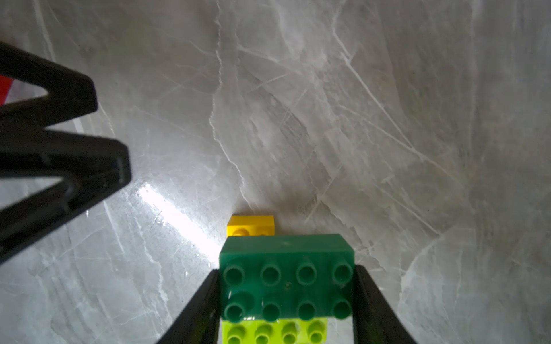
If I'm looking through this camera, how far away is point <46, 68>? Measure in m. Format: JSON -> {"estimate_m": 0.074}
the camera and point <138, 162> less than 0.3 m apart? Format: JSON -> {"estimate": true}
